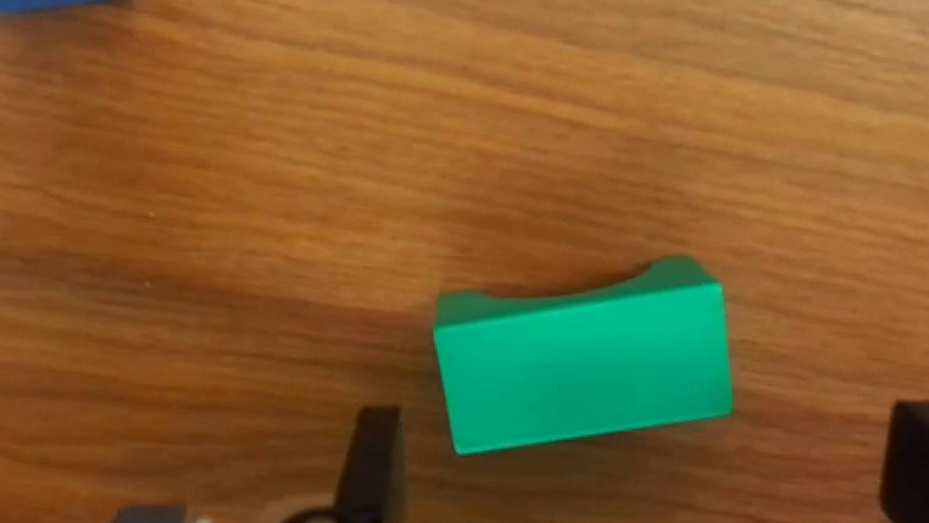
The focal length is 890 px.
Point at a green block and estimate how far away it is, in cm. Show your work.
Pixel: (593, 362)
Edge pixels: (442, 375), (724, 332)
Size in pixels = √((724 − 442)² + (375 − 332)²) = 285 px
True size ≈ 5.9 cm
Distance from the camera = focal length × true size / size in pixels = 890 × 5.9 / 285 = 18.4 cm
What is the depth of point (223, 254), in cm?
21.0
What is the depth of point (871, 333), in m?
0.216
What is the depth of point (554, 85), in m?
0.200
